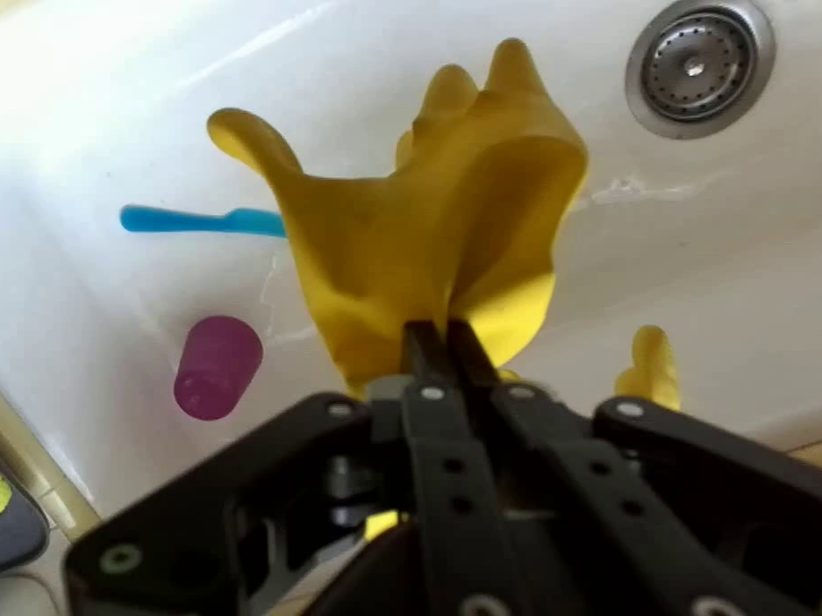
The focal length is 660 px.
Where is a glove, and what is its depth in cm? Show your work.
Location: (396, 241)
Opposite edges: (293, 254), (582, 183)
Size in the image = sqrt((582 - 293)^2 + (254 - 183)^2) = 298 px
True size: about 8.0 cm
Distance = focal length * true size / size in the image = 660 * 8.0 / 298 = 17.7 cm
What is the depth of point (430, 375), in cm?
13.7
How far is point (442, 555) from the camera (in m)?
0.077
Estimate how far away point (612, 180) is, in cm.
56.4
